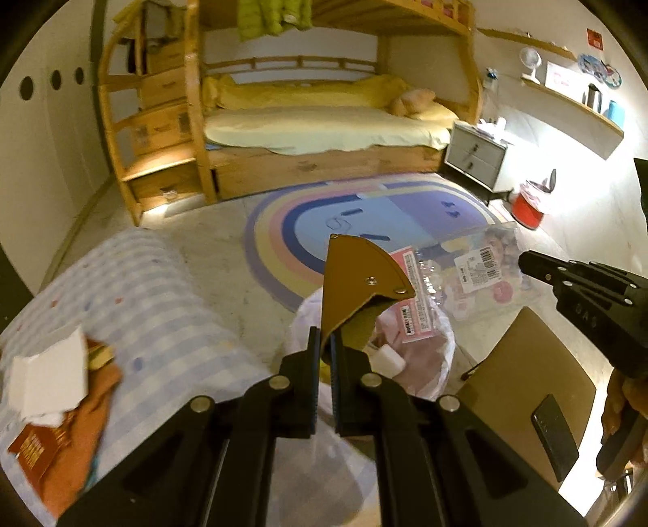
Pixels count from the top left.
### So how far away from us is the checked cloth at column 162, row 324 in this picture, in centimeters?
19.9

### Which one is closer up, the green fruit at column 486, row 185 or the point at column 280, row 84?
green fruit not visible

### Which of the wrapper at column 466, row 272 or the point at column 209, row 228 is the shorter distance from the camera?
wrapper at column 466, row 272

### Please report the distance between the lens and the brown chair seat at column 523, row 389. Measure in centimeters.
26.1

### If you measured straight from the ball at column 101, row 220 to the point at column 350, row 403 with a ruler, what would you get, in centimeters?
not in frame

